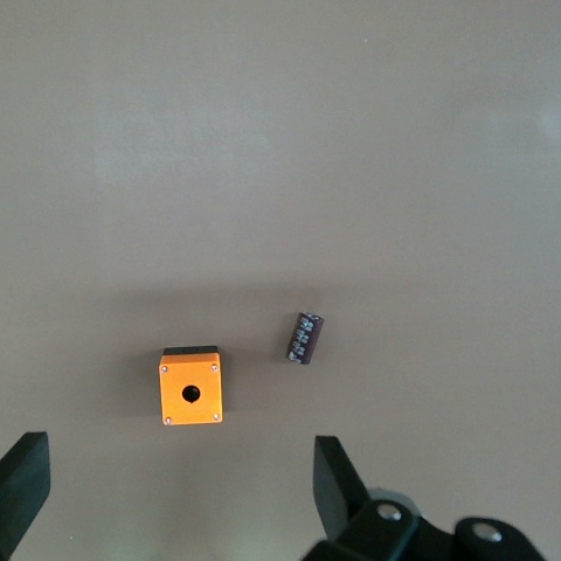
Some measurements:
Input: What distance lies between the box seen at x=191, y=390 and the tips of the gripper?
Output: 15.6 in
